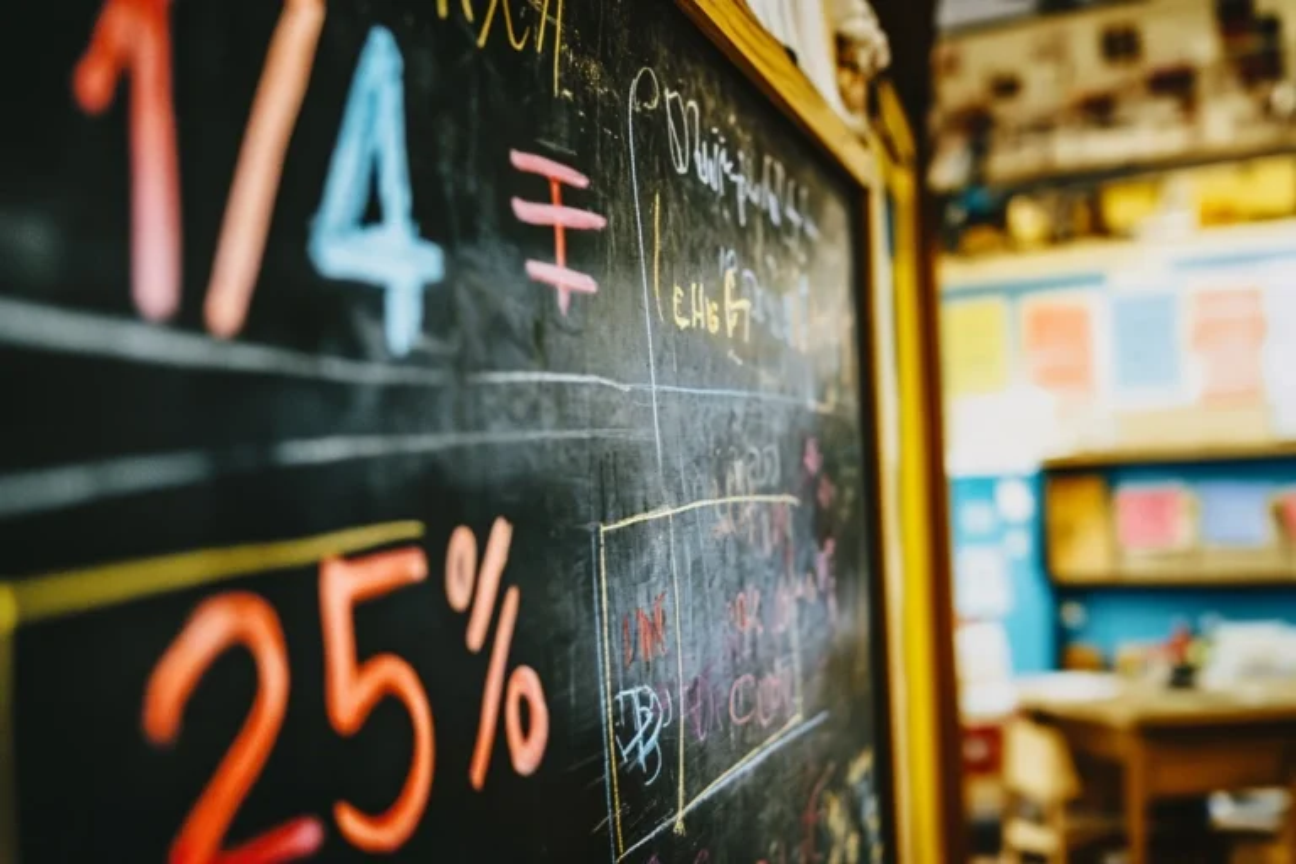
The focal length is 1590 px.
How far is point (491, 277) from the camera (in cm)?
97.5
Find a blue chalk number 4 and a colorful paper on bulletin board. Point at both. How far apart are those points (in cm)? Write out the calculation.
Blue chalk number 4: pixel (350, 196), depth ≈ 86.3 cm
Colorful paper on bulletin board: pixel (1231, 343), depth ≈ 389.1 cm
Difference in the image plane ≈ 158.9 cm
Depth difference = 389.1 − 86.3 = 302.8 cm
Straight-line distance = √(difference in the image plane² + depth difference²) = √(158.9² + 302.8²) = 342.0 cm
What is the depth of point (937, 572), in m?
2.475
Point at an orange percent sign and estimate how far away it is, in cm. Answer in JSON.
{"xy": [503, 637], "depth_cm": 97.2}
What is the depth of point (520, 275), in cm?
100.2
